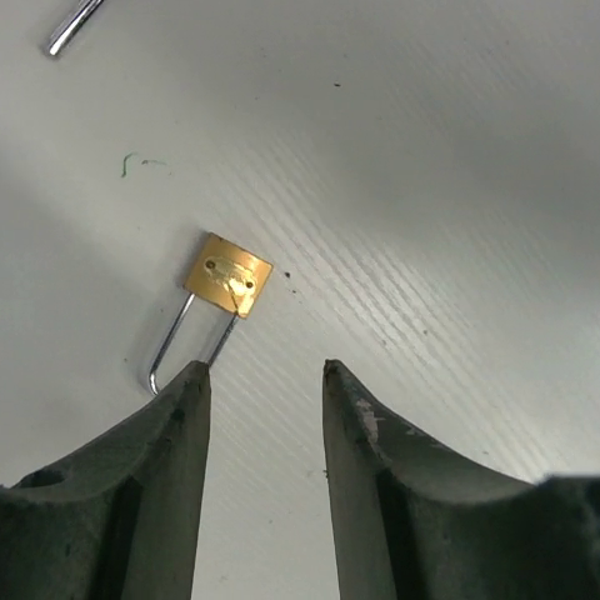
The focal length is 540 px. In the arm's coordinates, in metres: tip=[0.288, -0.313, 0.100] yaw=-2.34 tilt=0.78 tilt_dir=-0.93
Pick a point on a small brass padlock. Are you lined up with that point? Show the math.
Small brass padlock: at (229, 274)
Going straight down, the gripper lands at: (235, 322)
Offset right in the picture ≈ -0.002 m
Offset up in the picture ≈ 0.021 m
Picture right, in the arm's axes = (cos(yaw), sin(yaw)) = (cos(-2.34), sin(-2.34)) = (-0.696, -0.718)
Picture up, in the arm's axes = (-sin(yaw), cos(yaw)) = (0.718, -0.696)
Move = offset right × picture right + offset up × picture up = -0.002 × (-0.696, -0.718) + 0.021 × (0.718, -0.696) = (0.016, -0.013) m
Goal = tip + move = (0.288, -0.313) + (0.016, -0.013) = (0.304, -0.326) m
Length of the move = √(0.016² + (-0.013)²) = 0.021 m
Lined up (within 0.02 m)? 0.021 ≥ 0.02, so no
